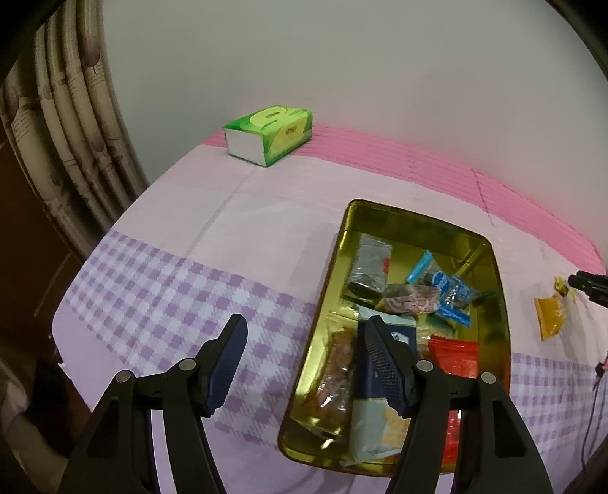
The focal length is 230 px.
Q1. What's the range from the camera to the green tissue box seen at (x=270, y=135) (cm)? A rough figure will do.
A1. The depth is 32 cm.

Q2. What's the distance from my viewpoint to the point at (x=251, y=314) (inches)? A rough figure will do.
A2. I'd say 8 in.

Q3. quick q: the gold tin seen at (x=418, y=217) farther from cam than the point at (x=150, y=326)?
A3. yep

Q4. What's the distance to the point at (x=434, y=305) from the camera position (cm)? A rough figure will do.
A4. Looks like 18 cm.

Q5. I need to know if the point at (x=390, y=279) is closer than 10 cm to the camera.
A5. nope

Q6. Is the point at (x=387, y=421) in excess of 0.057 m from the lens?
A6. yep

